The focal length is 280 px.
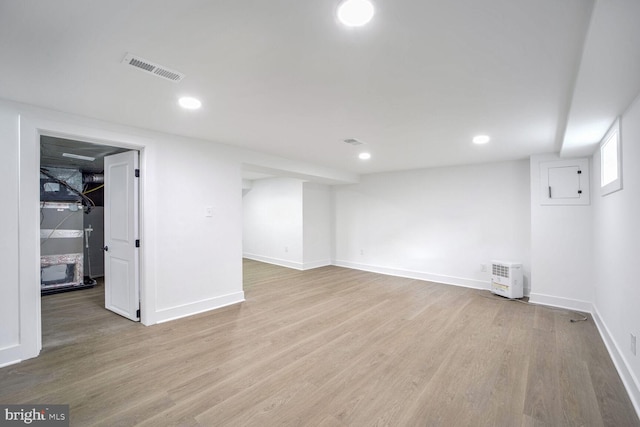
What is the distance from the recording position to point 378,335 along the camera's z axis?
3090mm

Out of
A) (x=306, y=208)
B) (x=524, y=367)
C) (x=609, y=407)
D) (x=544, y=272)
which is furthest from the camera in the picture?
(x=306, y=208)

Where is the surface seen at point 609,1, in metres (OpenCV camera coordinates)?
(1.21, -0.89, 1.15)

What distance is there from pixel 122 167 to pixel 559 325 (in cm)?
586

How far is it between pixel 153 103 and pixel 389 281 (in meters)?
4.87

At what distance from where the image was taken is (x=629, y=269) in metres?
2.21

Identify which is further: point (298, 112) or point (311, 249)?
point (311, 249)

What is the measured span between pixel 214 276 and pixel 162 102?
2371 mm

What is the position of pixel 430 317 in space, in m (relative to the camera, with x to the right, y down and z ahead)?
(1.46, 1.37, 3.64)

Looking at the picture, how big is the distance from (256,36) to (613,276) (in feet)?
12.4

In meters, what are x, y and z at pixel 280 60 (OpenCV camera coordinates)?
(-0.26, -1.00, 1.80)

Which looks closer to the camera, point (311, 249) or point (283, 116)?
point (283, 116)

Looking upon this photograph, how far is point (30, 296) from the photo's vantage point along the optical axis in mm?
2566

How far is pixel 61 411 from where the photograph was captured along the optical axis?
6.15 ft

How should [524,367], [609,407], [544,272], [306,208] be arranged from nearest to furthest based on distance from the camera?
[609,407], [524,367], [544,272], [306,208]

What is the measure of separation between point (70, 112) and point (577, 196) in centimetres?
629

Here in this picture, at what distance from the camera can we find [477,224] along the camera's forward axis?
16.7 feet

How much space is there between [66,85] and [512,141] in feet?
15.5

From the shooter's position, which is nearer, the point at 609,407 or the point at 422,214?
the point at 609,407

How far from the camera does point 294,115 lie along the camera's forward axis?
109 inches

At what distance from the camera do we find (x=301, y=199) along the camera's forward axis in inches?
264

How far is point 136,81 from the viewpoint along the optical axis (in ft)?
6.84

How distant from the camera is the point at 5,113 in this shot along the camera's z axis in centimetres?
245
